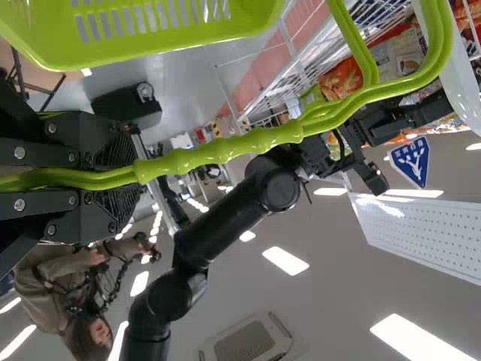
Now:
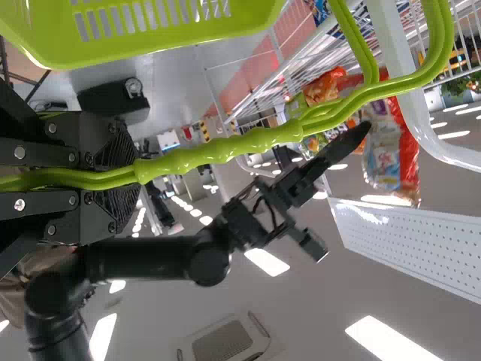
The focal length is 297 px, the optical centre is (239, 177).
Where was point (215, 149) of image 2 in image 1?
moved
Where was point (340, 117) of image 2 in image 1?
moved
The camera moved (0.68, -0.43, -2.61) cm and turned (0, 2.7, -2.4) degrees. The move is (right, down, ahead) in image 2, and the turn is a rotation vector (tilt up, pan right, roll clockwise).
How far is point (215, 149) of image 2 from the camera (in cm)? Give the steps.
In image 1: it moved, so can't triangulate
Depth by eye ≈ 15.7 cm
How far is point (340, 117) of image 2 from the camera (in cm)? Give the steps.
In image 1: it moved, so can't triangulate
Depth by eye ≈ 16.4 cm
